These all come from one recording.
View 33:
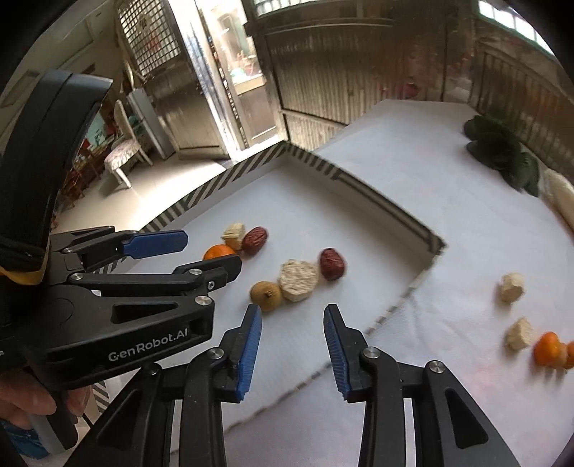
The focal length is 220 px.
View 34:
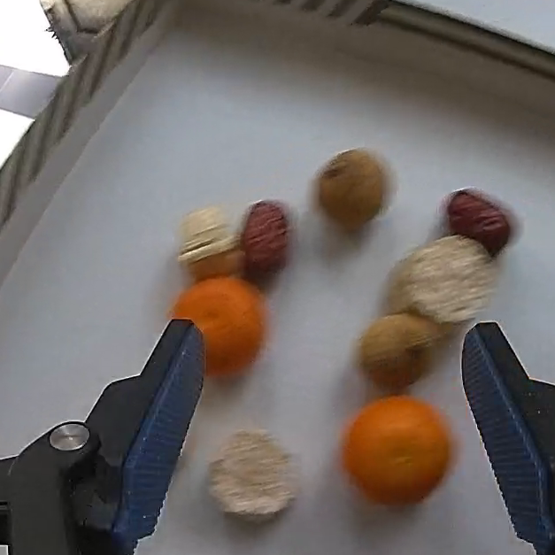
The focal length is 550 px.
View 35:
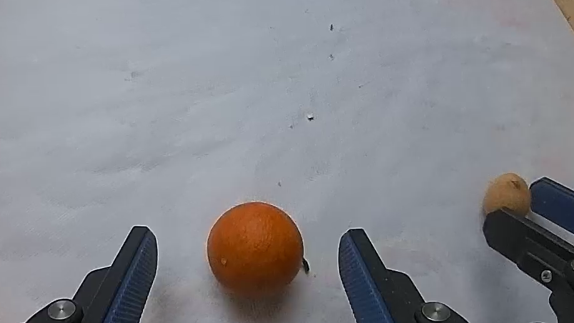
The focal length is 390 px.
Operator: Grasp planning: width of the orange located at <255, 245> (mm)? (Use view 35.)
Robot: ~30 mm
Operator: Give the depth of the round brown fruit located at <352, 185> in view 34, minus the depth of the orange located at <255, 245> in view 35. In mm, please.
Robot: 66 mm
